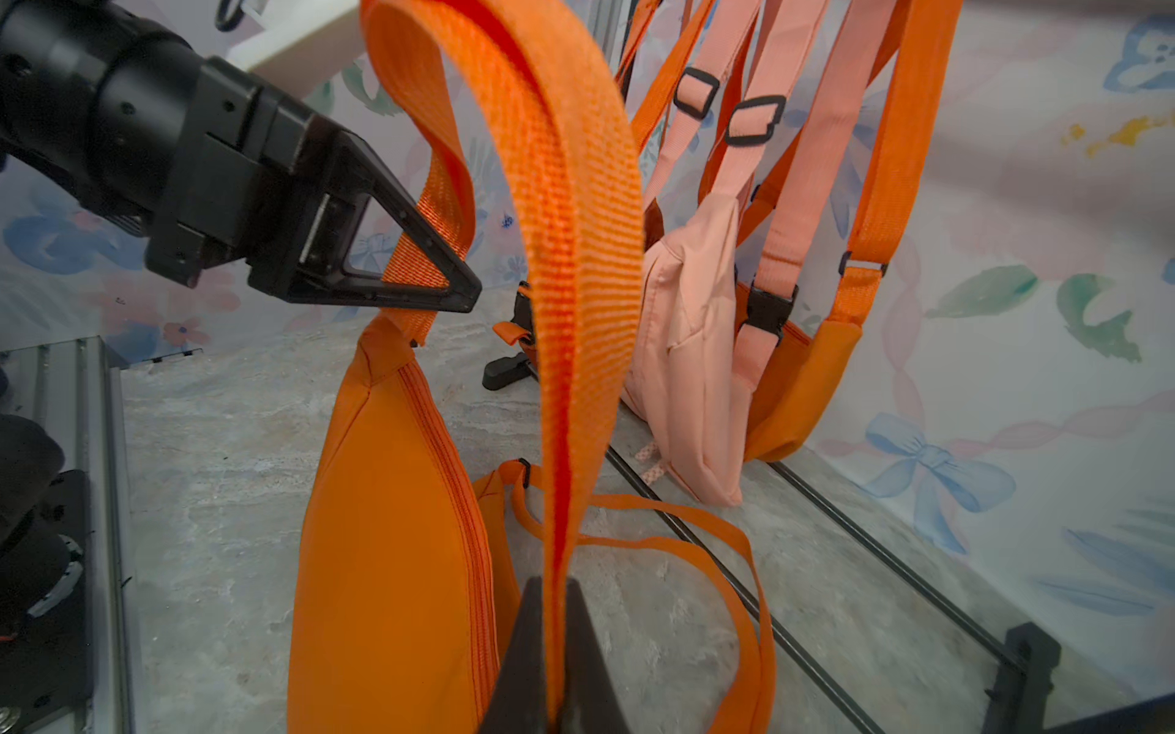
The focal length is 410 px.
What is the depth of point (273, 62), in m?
0.14
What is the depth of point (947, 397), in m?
0.49
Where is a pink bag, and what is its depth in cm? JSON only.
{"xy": [695, 373], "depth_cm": 32.0}
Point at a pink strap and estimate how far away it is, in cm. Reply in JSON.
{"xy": [834, 115], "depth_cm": 32.6}
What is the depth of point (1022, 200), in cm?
41.0
